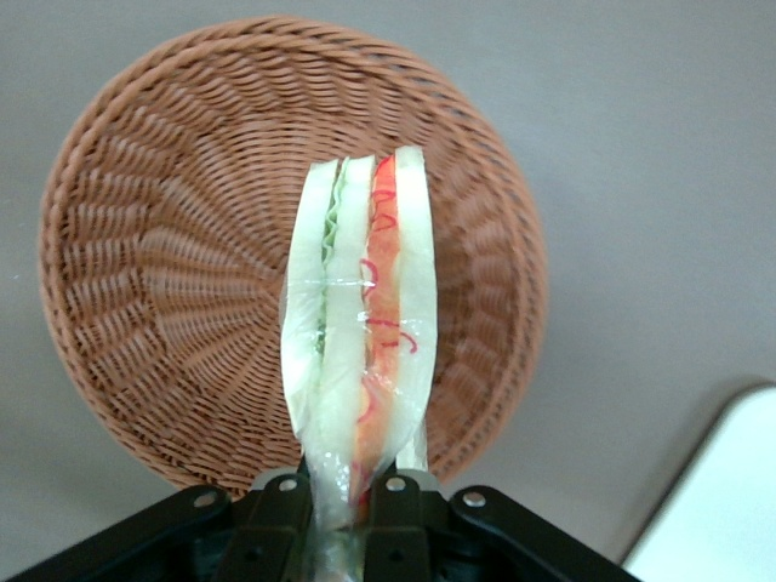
Question: How far should the jaws open to grab the sandwich? [millimeters] Digits only.
Answer: 49

Question: Report the depth value at the sandwich. [millimeters] Digits only.
Answer: 144

Question: distance camera the rough woven wicker basket
[millimeters] Digits only.
Answer: 314

